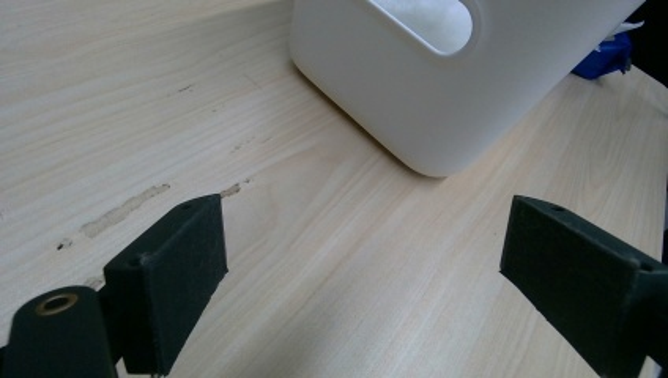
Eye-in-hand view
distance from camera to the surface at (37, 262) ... 148 millimetres
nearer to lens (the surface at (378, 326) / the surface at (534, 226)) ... the surface at (534, 226)
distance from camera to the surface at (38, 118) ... 186 millimetres
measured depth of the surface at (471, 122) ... 196 millimetres
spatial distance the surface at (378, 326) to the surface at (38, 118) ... 216 millimetres
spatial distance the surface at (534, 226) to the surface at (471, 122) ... 123 millimetres
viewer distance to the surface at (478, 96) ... 183 millimetres
